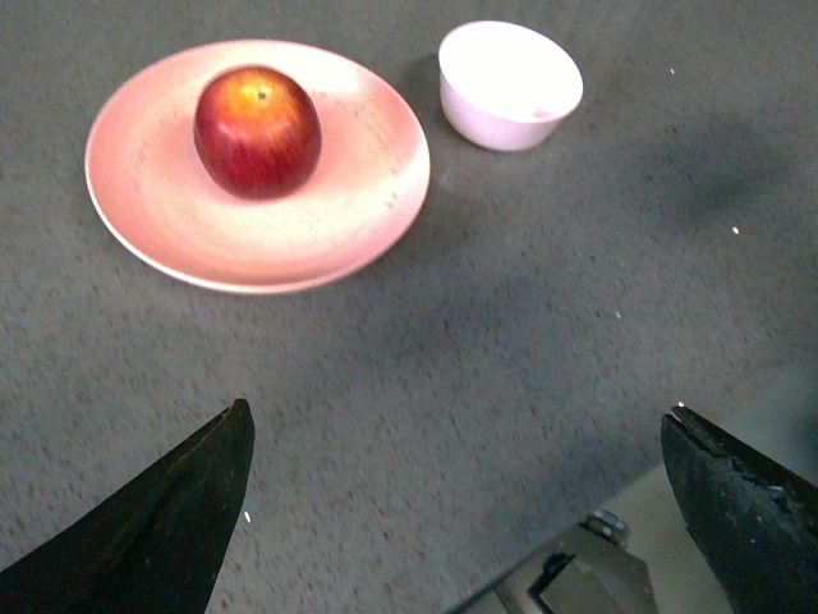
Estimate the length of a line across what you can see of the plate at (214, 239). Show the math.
Actual span ≈ 22.1 cm
Edges: (86, 167), (430, 167)
Span in the image = 430 − 86 = 344 px
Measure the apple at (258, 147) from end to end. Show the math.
Actual span ≈ 7.9 cm
Edges: (258, 65), (258, 197)
Span in the image = 197 − 65 = 132 px
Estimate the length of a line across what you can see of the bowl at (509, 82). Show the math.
Actual span ≈ 11.2 cm
Edges: (440, 85), (582, 85)
Span in the image = 582 − 440 = 142 px
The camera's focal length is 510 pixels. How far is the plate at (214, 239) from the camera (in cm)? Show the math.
Distance = focal length × actual span ÷ span in the image = 510 × 22.1 ÷ 344 = 32.8 cm
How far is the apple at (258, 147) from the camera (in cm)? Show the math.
Distance = focal length × actual span ÷ span in the image = 510 × 7.9 ÷ 132 = 30.5 cm
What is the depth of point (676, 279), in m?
0.38
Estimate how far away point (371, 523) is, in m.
0.27
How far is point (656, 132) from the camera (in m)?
0.46
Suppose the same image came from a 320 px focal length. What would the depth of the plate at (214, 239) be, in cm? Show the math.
Distance = focal length × actual span ÷ span in the image = 320 × 22.1 ÷ 344 = 20.6 cm
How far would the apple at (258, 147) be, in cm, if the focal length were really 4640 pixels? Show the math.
Distance = focal length × actual span ÷ span in the image = 4640 × 7.9 ÷ 132 = 277.7 cm
